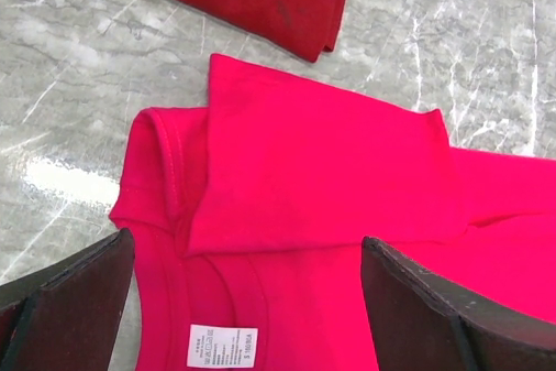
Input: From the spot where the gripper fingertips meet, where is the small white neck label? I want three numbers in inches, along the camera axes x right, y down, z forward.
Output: (-0.9, 3.0, 4.5)
